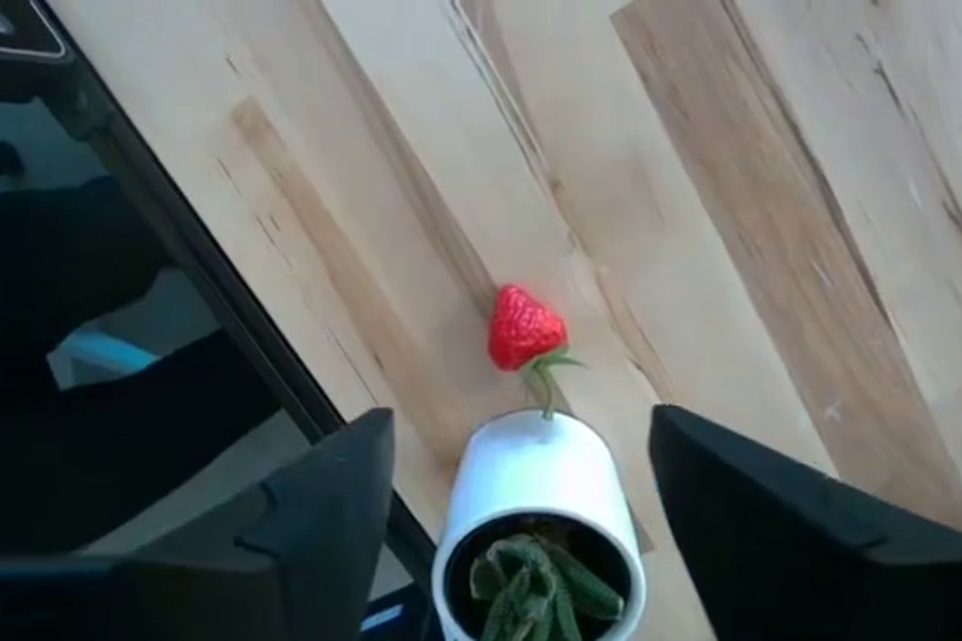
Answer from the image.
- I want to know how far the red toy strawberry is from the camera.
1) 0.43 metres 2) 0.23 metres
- 2
